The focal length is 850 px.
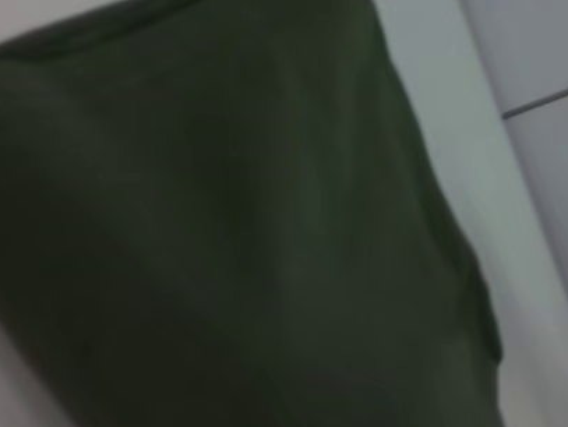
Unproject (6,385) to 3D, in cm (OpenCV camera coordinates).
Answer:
(-6.7, 4.2, 21.1)

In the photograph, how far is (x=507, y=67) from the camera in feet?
2.512

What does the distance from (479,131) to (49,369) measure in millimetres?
518

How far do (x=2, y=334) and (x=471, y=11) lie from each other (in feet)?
2.143

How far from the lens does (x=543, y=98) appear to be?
2.464ft

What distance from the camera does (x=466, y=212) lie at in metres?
0.576

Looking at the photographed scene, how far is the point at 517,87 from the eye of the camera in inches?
30.01

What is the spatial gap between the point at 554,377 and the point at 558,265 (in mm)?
158

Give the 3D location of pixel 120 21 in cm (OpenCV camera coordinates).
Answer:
(-5.7, -6.8, 29.8)

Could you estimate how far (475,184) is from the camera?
61.6 centimetres

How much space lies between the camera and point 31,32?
0.259 m

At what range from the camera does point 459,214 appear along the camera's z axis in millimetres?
559

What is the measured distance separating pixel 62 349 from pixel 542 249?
0.579 metres

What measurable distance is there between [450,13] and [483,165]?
0.511 feet

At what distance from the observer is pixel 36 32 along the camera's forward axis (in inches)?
10.30

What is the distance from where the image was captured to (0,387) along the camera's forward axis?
20.9 centimetres

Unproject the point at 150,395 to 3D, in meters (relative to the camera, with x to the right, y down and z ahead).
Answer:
(-0.034, 0.046, 0.219)
